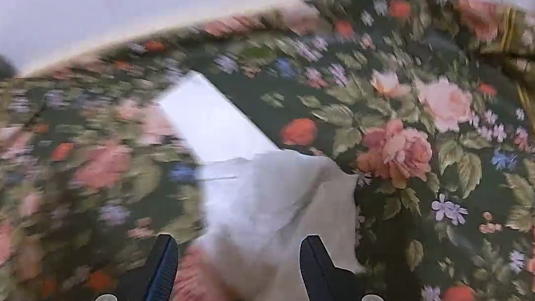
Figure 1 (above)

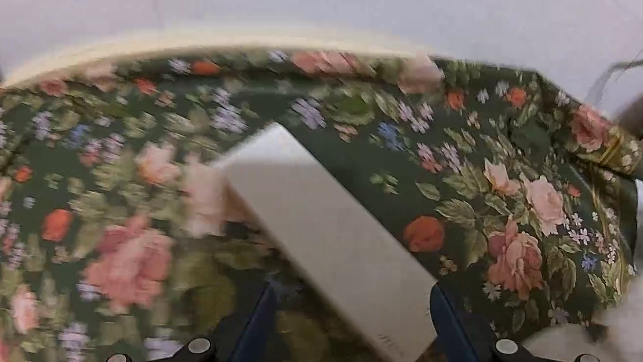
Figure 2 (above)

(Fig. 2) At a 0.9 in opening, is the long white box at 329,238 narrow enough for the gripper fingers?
No
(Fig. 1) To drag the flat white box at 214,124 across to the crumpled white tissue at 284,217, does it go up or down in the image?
down
